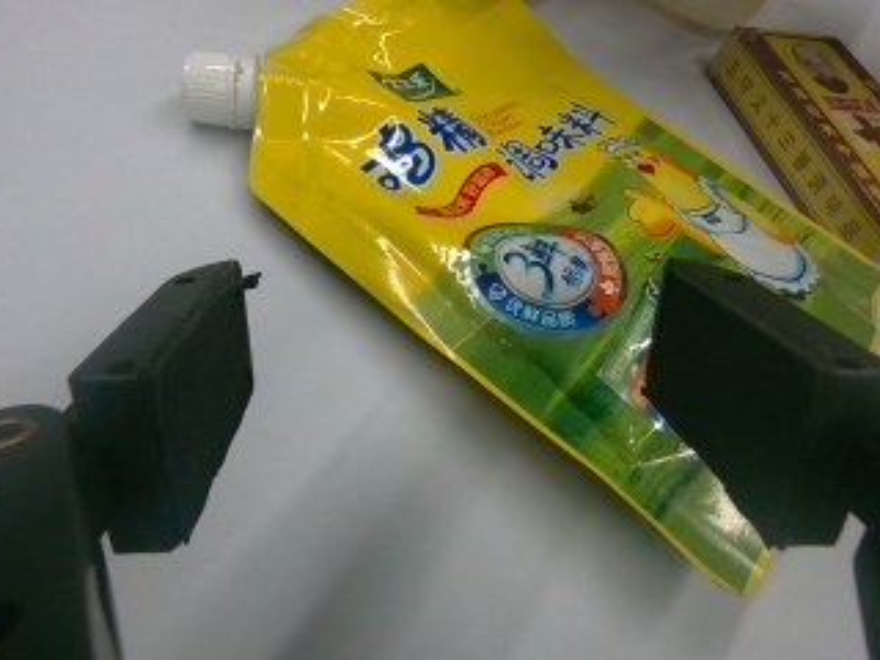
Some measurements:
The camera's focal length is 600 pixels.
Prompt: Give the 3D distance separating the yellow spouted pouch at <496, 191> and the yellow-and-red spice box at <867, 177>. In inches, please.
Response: 5.8 in

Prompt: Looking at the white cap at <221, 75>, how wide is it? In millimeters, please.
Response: 20 mm

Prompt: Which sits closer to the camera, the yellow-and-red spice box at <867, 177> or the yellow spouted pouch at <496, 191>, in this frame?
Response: the yellow spouted pouch

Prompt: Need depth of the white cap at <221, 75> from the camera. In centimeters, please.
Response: 16.8 cm

